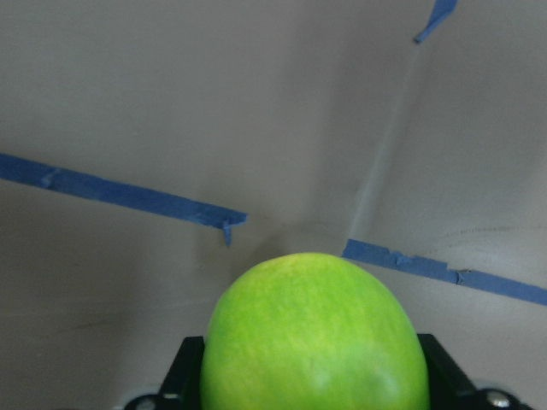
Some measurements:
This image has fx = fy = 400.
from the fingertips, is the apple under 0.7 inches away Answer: No.
